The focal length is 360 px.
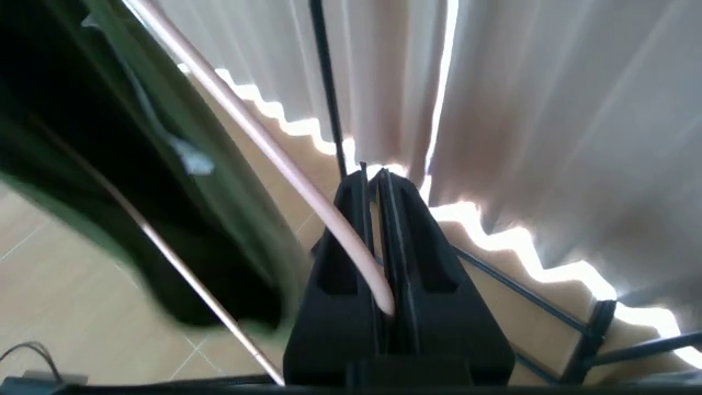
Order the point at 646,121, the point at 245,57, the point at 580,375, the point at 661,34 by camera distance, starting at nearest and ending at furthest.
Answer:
the point at 661,34, the point at 646,121, the point at 580,375, the point at 245,57

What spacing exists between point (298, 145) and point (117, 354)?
0.865 metres

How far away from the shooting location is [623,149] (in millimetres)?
652

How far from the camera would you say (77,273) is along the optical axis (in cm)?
118.1

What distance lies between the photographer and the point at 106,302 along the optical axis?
112.4 cm

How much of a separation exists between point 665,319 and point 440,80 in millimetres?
765

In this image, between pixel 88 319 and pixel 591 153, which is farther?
pixel 88 319

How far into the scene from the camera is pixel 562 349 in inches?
35.45

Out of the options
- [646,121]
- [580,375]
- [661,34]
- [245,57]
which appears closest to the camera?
[661,34]

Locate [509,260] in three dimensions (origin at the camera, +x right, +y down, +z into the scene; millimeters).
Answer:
(458, 175, 1019)

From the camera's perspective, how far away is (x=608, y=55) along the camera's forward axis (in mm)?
517

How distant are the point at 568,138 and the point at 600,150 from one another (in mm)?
66

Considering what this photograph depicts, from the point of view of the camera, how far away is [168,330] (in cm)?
106.3

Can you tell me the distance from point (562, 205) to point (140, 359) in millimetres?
1224

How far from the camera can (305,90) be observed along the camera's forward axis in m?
1.079

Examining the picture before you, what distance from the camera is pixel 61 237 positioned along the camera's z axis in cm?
125.6

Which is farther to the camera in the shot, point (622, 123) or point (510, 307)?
point (510, 307)

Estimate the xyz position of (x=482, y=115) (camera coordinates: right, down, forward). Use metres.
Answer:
(0.277, -0.174, 0.742)

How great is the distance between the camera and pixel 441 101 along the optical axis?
2.590ft

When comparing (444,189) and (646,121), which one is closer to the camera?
(646,121)

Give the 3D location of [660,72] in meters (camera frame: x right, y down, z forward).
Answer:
(0.449, -0.182, 0.508)

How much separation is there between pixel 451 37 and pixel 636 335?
0.848 meters

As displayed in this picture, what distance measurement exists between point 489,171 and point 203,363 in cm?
94.4
